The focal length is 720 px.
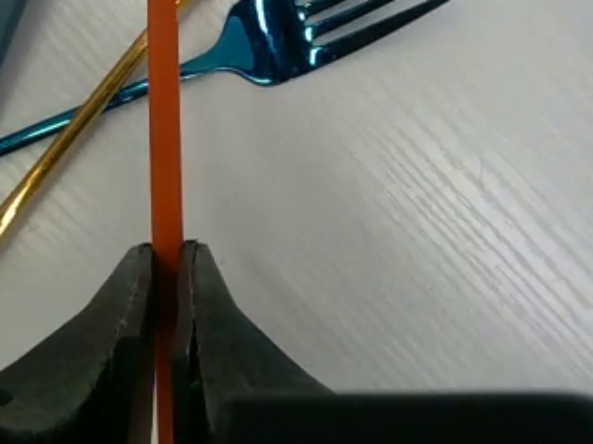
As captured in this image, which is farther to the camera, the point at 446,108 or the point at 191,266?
the point at 446,108

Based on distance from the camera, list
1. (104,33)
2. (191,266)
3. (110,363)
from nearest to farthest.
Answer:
(110,363)
(191,266)
(104,33)

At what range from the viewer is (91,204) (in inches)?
7.30

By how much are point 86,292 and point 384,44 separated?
101 mm

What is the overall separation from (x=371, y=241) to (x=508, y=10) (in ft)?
0.216

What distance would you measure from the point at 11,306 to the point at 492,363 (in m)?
0.128

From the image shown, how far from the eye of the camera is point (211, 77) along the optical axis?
0.180 m

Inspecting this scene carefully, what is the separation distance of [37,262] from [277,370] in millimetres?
123

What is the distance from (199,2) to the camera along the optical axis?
177 millimetres

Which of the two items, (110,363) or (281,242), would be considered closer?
(110,363)

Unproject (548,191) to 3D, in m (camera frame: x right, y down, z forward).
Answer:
(0.062, -0.008, 0.189)

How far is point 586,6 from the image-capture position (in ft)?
0.592

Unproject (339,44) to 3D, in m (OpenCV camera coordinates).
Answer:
(0.010, -0.044, 0.177)

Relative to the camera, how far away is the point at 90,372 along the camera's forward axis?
8.2 centimetres

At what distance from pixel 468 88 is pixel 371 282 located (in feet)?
0.179

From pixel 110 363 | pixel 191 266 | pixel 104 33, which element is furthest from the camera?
pixel 104 33

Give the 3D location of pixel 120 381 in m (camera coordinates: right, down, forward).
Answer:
(-0.020, 0.018, 0.081)

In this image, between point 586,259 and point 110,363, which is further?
point 586,259

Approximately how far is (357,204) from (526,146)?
0.044 metres

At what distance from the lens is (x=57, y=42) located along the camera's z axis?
6.98 inches

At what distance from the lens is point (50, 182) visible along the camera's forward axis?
183 mm

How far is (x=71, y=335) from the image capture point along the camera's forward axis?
94mm

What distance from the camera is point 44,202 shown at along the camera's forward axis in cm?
18.5
